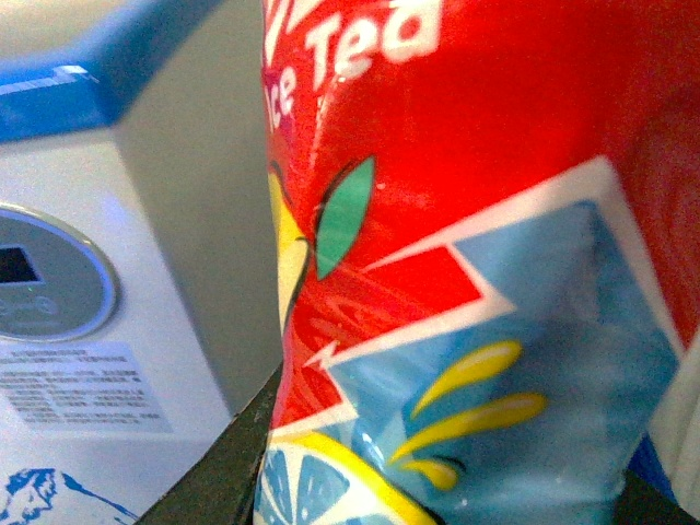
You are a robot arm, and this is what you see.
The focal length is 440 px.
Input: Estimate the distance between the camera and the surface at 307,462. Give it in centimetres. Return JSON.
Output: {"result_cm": 6.2}
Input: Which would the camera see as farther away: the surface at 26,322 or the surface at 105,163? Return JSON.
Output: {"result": "surface at 26,322"}
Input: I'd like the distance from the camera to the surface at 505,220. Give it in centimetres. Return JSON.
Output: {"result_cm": 5.2}
